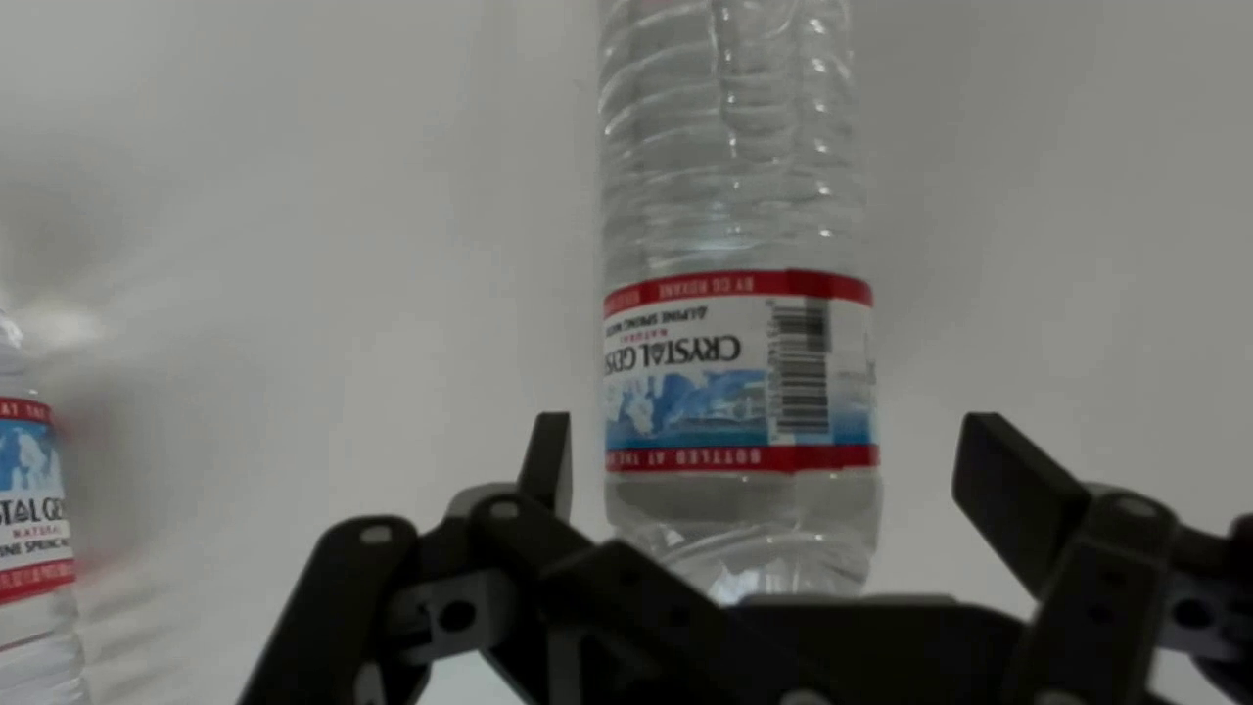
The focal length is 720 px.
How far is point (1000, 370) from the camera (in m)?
0.214
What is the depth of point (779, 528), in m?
0.144
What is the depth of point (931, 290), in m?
0.216
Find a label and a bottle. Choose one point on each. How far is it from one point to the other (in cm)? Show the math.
Label: at (737, 346), depth ≈ 14.4 cm
Bottle: at (741, 446), depth ≈ 14.0 cm
Gap in the image plane ≈ 2.0 cm
Depth gap = 14.4 − 14.0 = 0.4 cm
Total distance = √(gap in the image plane² + depth gap²) = √(2.0² + 0.4²) = 2.0 cm
